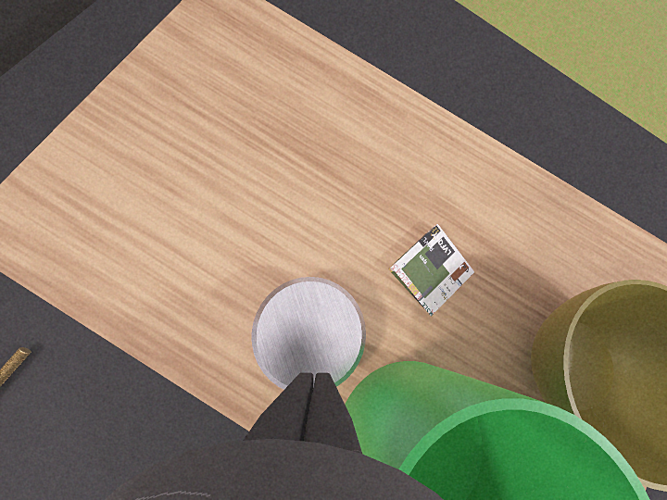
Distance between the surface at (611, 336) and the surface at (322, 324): 0.264 m
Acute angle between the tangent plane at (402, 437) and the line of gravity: 0°
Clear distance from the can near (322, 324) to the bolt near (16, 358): 0.165 m
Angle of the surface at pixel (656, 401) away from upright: 28°
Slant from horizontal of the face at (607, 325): 56°
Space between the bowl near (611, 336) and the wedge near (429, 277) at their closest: 0.066 m
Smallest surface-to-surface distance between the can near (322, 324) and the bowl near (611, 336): 0.131 m
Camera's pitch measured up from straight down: 13°
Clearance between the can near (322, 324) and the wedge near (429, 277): 0.046 m
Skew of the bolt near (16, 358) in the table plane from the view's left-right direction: 56°
